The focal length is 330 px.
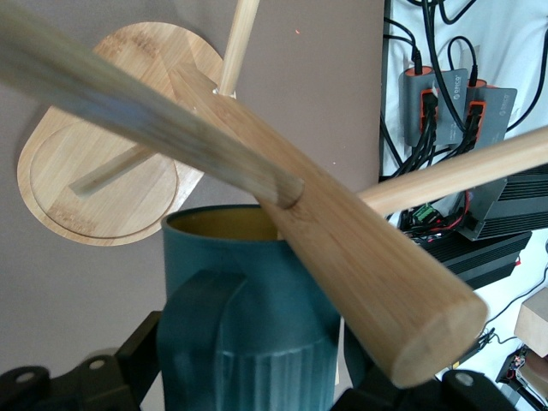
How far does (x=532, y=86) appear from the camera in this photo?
1.635 feet

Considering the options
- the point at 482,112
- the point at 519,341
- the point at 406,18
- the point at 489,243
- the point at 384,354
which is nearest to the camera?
the point at 384,354

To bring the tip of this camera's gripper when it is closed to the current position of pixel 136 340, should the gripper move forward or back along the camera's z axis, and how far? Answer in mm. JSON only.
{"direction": "back", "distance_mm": 39}

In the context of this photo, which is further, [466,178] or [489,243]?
[489,243]

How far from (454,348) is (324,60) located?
0.322m

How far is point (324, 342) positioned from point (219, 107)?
0.395 ft

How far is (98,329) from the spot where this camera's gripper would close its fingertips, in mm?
311

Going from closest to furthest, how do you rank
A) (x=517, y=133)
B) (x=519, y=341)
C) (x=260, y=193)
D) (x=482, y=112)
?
(x=260, y=193) → (x=482, y=112) → (x=517, y=133) → (x=519, y=341)

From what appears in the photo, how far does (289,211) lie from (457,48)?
1.397 feet

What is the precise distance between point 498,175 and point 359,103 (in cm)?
30.9

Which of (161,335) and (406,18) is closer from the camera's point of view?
(161,335)

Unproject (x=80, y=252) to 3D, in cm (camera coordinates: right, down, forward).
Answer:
(-19.7, 4.3, 33.0)

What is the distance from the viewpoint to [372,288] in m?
0.067

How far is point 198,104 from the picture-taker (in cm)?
19.2

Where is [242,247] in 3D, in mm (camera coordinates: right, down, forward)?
(-11, 12, 105)

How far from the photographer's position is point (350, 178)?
1.406 ft

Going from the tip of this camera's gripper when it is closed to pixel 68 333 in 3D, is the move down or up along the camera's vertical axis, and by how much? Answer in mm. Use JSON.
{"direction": "down", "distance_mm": 79}

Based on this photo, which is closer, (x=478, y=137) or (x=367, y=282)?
(x=367, y=282)

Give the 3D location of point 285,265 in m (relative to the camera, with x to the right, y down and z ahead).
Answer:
(0.003, 0.018, 0.108)

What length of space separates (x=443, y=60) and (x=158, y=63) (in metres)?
0.329

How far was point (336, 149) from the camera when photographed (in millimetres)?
397

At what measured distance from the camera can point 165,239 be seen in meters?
0.124

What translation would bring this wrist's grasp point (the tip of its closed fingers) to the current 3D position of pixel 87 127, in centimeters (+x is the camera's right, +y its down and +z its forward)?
(-14.4, -12.9, 10.5)

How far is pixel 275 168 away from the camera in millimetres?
87

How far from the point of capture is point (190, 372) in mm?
94

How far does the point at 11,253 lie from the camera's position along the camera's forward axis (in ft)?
0.997

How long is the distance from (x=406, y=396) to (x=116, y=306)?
0.369 metres
